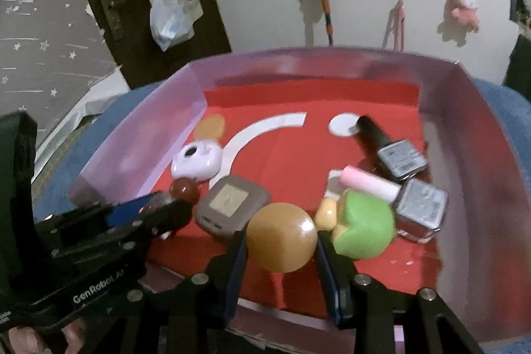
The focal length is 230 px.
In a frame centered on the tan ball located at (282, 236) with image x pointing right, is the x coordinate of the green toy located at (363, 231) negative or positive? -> Positive
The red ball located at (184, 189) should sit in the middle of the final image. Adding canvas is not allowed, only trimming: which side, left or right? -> Right
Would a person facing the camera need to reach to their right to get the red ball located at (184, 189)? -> Yes
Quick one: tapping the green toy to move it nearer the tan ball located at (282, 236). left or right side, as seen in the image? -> Right
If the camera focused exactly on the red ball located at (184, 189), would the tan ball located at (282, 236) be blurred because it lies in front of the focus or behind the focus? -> In front of the focus
